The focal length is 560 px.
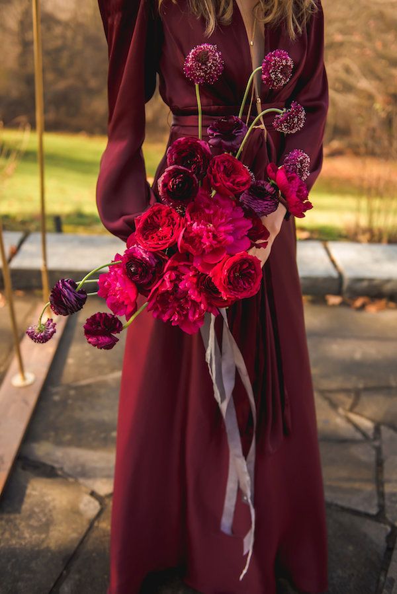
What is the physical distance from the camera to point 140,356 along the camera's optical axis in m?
1.68

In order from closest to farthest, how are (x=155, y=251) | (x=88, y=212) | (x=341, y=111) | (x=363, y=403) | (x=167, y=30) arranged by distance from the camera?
(x=155, y=251) → (x=167, y=30) → (x=363, y=403) → (x=88, y=212) → (x=341, y=111)

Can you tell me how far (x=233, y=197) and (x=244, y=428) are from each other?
80 cm

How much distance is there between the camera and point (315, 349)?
11.3ft

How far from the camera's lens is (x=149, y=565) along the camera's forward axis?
6.26ft

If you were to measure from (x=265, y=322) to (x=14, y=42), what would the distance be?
6.92 meters

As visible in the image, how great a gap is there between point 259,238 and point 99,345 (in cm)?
41

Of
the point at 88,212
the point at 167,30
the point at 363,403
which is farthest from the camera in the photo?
the point at 88,212

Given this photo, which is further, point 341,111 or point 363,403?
point 341,111

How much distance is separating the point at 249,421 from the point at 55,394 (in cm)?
155

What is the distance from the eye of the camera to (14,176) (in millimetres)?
6449

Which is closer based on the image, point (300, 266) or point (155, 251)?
point (155, 251)

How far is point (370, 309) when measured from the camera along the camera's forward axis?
3.96m

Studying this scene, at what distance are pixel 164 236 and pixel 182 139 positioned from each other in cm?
21

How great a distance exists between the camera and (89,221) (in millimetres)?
5324

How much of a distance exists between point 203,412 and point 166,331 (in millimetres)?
280

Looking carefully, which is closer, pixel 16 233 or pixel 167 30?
pixel 167 30

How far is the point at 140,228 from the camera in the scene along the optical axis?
115 cm

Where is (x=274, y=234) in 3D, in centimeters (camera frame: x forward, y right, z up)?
(142, 19, 16)

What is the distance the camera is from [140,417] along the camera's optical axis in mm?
1712

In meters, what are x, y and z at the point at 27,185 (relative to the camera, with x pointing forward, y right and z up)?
(6.24, -1.90, 1.24)

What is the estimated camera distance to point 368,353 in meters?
3.41

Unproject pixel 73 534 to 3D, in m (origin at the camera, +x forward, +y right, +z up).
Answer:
(2.14, -0.48, -0.91)
